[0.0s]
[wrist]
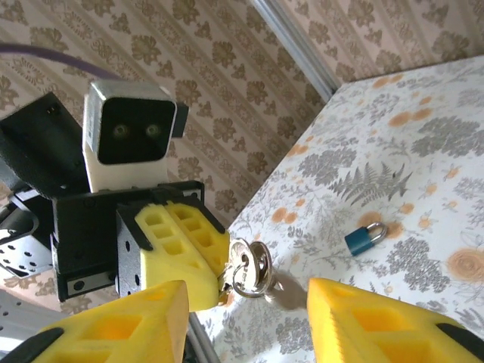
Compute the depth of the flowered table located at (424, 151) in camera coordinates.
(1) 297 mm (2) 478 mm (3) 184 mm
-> (2)
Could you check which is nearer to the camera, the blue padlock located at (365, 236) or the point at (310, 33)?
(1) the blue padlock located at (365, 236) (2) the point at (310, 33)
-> (1)
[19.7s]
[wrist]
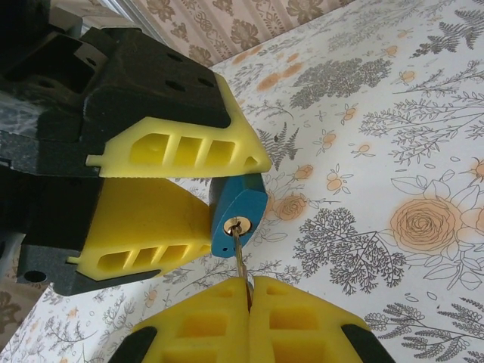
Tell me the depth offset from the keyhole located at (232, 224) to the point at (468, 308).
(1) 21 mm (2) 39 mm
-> (2)
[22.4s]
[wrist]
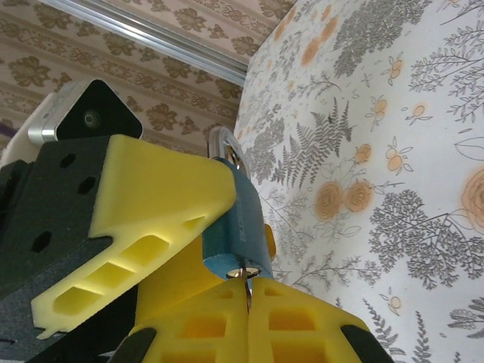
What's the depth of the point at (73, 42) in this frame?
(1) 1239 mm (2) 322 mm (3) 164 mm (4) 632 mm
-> (4)
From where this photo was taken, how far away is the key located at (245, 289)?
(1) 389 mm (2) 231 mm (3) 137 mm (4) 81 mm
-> (4)
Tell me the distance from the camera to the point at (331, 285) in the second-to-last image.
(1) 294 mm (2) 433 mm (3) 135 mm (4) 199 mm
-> (4)
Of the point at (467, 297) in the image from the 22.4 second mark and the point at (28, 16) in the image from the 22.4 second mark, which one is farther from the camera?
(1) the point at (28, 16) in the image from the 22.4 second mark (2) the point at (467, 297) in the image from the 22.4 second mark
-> (1)
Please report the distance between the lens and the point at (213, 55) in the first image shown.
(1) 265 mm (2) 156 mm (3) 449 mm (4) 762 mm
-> (4)
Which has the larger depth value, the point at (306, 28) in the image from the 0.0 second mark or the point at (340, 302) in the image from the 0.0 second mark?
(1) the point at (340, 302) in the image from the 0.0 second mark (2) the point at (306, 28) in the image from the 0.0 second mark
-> (2)
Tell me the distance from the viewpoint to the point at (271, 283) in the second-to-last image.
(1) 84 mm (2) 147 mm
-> (1)
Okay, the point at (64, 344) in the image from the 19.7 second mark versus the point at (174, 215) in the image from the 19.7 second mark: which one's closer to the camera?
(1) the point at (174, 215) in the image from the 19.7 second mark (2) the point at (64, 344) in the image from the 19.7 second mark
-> (1)
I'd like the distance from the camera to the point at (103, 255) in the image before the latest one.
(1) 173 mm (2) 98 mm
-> (2)
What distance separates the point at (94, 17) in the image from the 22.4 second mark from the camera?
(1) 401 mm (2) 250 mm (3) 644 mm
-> (3)
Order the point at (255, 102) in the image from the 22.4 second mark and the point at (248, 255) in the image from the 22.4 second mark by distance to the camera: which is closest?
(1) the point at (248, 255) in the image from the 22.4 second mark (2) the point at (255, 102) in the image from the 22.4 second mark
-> (1)
